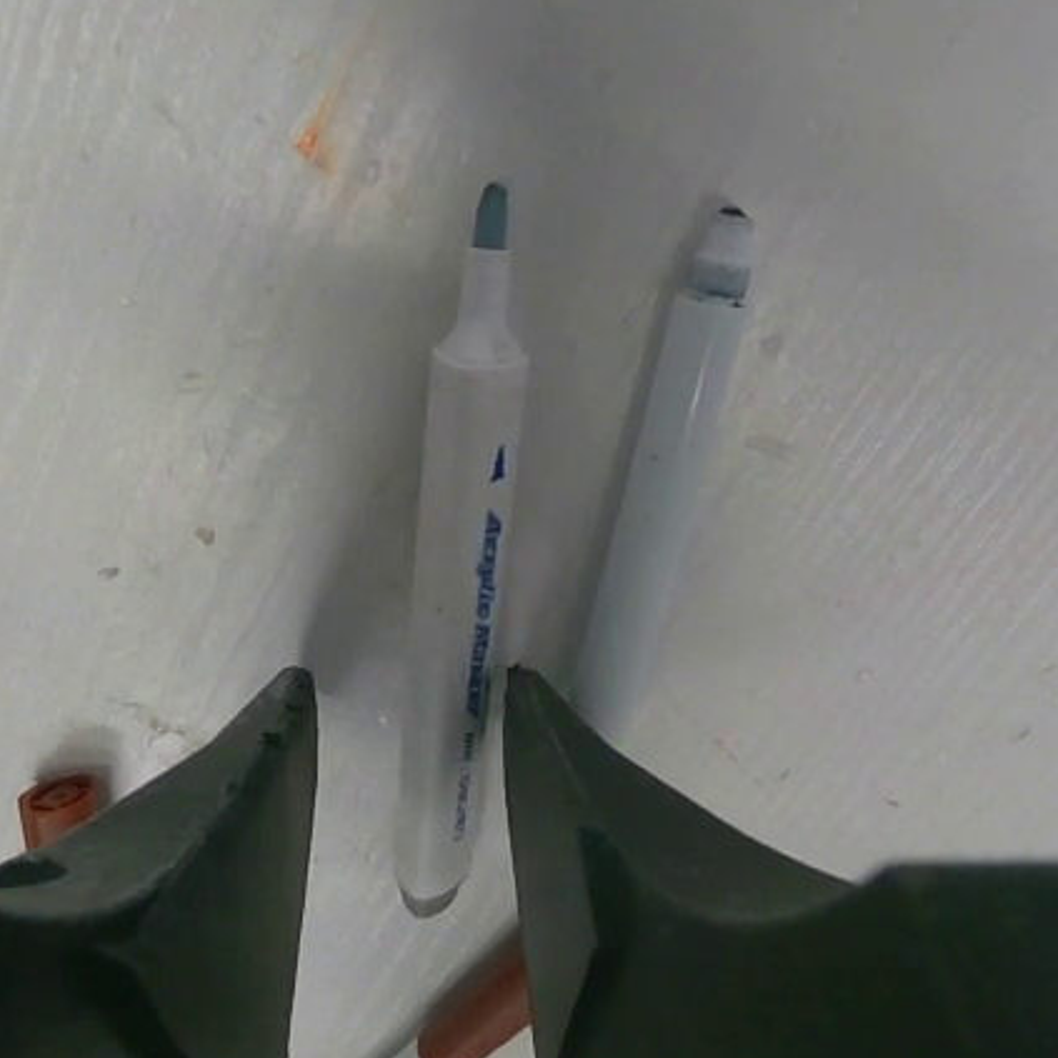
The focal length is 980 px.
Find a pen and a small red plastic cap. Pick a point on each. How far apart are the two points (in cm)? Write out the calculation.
Pen: at (481, 366), depth: about 12.7 cm
Small red plastic cap: at (63, 804), depth: about 16.0 cm
Difference across the image: about 9.3 cm
Depth difference = 16.0 - 12.7 = 3.3 cm
Total distance = sqrt(difference across the image^2 + depth difference^2) = sqrt(9.3^2 + 3.3^2) = 9.9 cm
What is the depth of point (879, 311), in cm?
12.4
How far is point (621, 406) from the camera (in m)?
0.13
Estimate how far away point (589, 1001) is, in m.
0.08
